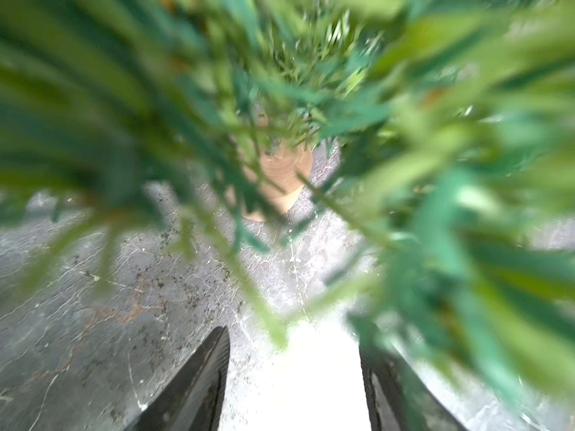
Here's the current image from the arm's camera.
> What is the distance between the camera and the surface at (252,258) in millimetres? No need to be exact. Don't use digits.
Two hundred twenty millimetres.
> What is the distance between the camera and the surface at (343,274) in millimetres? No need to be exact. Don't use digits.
Two hundred twenty-nine millimetres.
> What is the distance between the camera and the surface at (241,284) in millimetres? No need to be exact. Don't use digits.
Two hundred eleven millimetres.
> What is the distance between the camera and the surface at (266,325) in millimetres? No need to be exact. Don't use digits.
Two hundred three millimetres.
